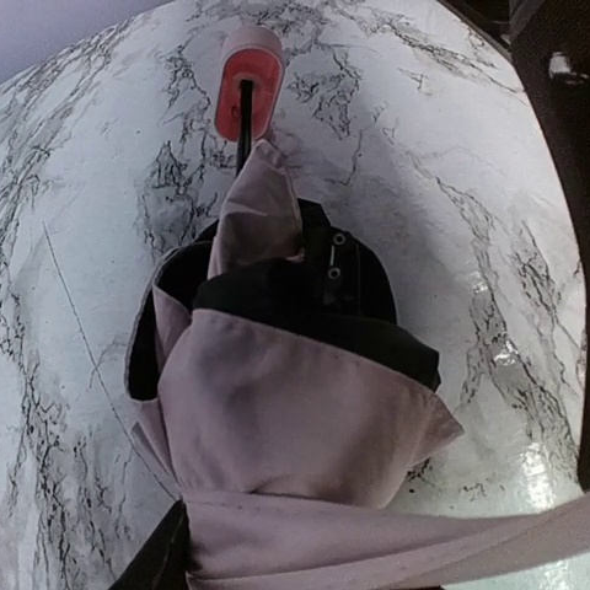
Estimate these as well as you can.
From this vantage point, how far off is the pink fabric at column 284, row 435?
0.064 m.
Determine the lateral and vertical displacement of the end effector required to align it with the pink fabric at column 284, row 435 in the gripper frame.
Approximately 0.001 m right and 0.041 m up.
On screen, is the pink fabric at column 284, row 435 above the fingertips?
Yes.
